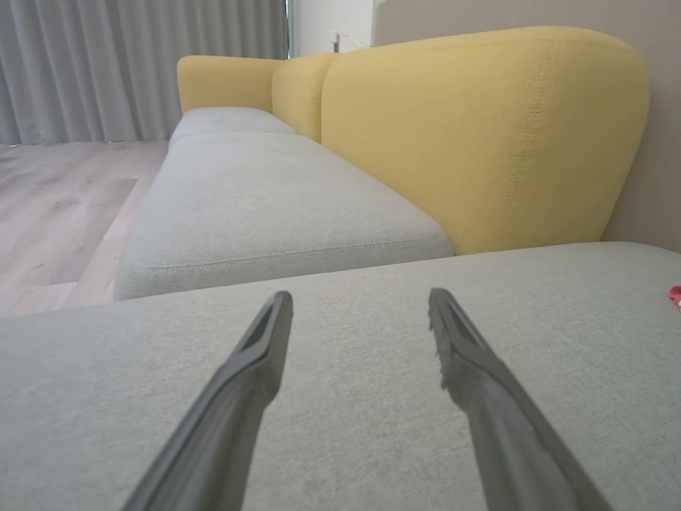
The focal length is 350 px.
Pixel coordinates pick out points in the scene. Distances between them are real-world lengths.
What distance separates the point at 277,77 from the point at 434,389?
8.175 ft

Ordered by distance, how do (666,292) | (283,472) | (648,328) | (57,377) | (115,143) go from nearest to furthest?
(283,472)
(57,377)
(648,328)
(666,292)
(115,143)

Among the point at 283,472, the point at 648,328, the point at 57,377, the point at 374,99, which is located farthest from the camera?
the point at 374,99

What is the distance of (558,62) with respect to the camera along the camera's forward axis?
0.512 metres

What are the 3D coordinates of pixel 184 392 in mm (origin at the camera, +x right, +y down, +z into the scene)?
(-105, 92, 231)

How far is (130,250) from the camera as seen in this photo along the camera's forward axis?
535 mm

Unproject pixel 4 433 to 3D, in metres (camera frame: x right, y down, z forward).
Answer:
(-0.203, 0.107, 0.203)

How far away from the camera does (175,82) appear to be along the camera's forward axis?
3194 mm

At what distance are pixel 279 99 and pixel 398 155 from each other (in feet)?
5.638

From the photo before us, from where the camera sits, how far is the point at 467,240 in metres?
0.676

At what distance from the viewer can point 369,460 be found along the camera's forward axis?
187 millimetres

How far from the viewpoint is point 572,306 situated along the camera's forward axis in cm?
33.0

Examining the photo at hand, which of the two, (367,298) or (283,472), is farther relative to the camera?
(367,298)

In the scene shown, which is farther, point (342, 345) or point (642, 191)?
point (642, 191)

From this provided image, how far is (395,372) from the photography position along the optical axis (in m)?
0.247

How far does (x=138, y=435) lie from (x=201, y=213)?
45.2 centimetres

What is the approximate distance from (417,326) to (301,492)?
0.535 feet

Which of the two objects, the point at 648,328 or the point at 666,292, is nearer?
the point at 648,328

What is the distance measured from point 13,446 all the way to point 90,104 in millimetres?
3739

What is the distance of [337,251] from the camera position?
557 millimetres

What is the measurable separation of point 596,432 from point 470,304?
0.148 m

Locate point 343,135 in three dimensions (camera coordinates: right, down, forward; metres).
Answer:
(0.013, -0.427, 1.256)

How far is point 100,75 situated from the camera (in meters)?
2.976
